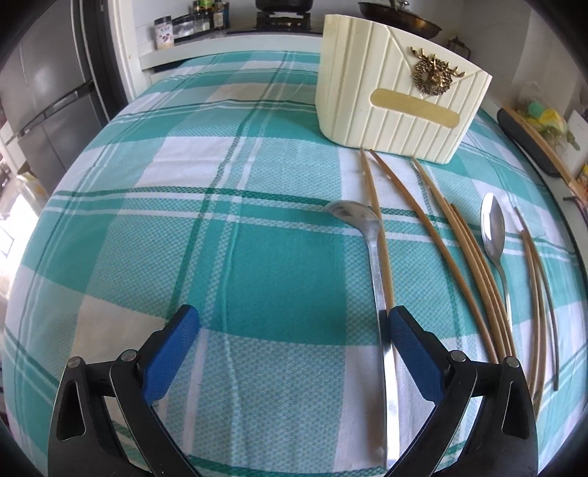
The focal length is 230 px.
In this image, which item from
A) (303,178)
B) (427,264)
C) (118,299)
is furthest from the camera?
(303,178)

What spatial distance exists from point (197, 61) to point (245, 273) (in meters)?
0.58

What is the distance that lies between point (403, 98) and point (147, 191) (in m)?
0.23

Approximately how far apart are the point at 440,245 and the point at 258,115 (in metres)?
0.22

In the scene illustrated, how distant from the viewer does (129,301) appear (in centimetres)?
11.1

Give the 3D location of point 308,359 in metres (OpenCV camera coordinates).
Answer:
(0.009, 0.059, 0.105)

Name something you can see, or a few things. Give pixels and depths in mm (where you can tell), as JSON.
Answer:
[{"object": "fridge", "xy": [44, 92]}, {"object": "cream ribbed utensil holder", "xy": [397, 99], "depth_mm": 149}]

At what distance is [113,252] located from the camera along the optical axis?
12.7cm

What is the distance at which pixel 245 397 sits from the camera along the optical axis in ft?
0.30

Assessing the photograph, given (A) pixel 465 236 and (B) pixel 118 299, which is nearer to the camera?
(B) pixel 118 299

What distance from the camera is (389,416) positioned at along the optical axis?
0.09m

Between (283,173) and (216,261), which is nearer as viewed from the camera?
(216,261)

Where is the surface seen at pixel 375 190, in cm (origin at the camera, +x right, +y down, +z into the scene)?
(6.6, -4.1, 16.7)

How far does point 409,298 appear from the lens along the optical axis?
124mm

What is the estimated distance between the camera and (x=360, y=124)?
0.574 feet

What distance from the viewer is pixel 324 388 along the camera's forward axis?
9.7 centimetres

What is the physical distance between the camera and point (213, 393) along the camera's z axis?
9.1cm

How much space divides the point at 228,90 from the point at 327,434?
0.39m
